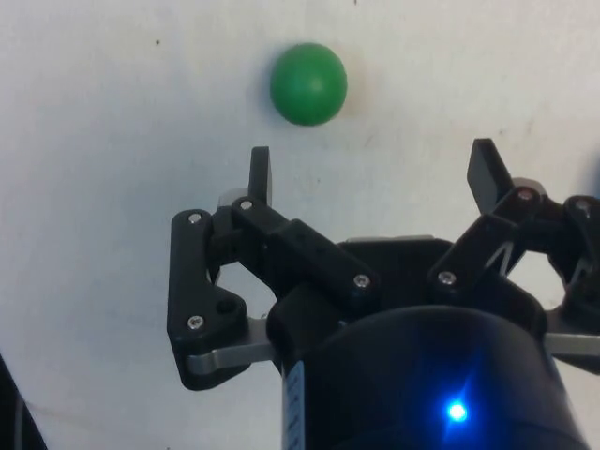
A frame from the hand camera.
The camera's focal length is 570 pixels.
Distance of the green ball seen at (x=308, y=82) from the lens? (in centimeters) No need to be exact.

30 cm

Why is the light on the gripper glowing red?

It's glowing blue, not red.

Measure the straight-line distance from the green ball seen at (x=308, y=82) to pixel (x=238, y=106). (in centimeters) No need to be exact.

7 cm

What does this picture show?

A black robotic gripper with a glowing blue light is held open over a whitish surface, near a small green ball.

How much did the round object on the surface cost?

The photo can't show what it cost.

